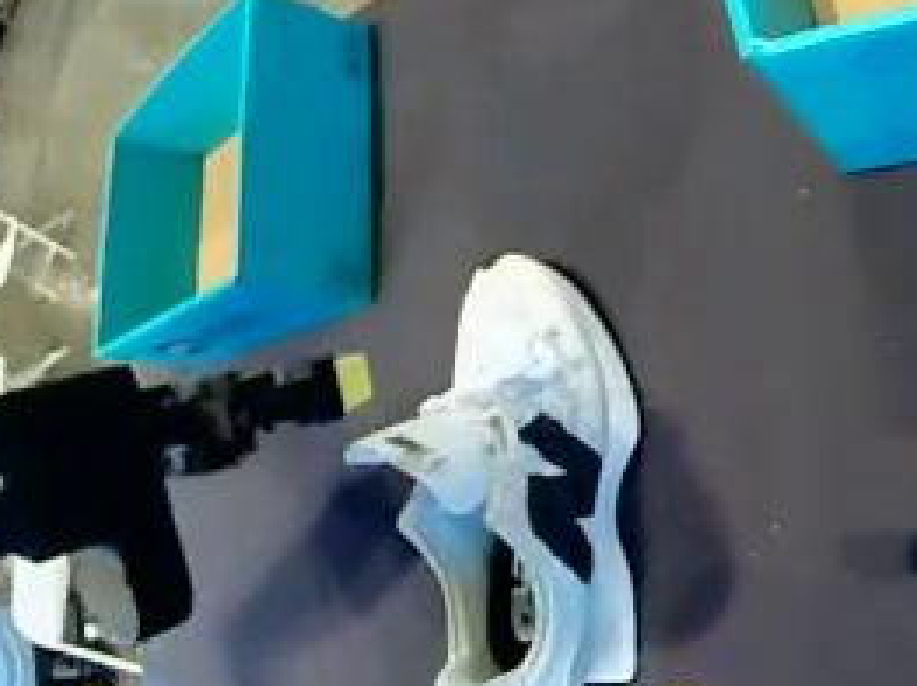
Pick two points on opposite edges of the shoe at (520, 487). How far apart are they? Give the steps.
True size ≈ 15.4 cm
Edges: (404, 534), (638, 441)
Apparent size = sqrt((638 - 404)^2 + (534 - 441)^2) = 252 px
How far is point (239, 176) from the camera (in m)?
0.558
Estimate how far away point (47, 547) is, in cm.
25.0
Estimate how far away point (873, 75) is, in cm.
22.9
